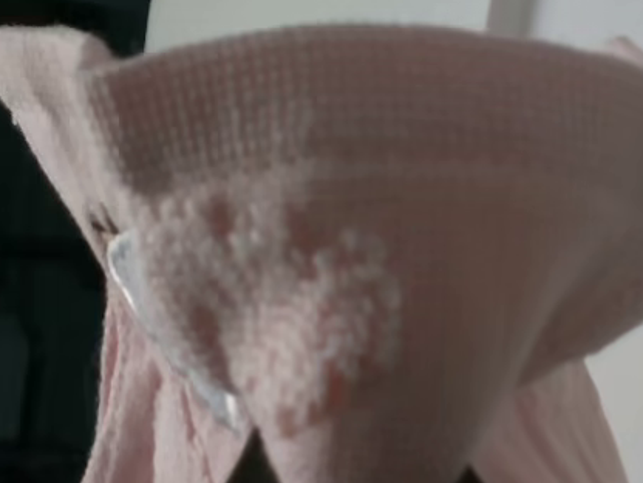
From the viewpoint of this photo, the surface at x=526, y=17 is 292 mm away.
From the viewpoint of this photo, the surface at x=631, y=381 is 262 mm away.
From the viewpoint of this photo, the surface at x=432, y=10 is 334 mm away.
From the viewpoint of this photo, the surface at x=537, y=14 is 291 mm away.
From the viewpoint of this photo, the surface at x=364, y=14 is 369 mm away.
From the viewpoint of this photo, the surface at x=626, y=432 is 263 mm away.
